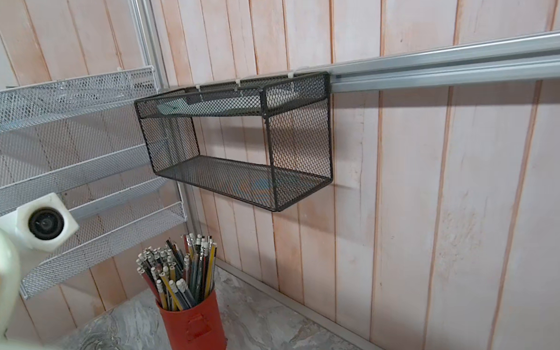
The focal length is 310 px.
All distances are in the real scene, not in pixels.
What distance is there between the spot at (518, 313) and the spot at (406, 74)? 281 millimetres
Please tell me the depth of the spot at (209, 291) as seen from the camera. 459 millimetres
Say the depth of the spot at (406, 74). 356 millimetres
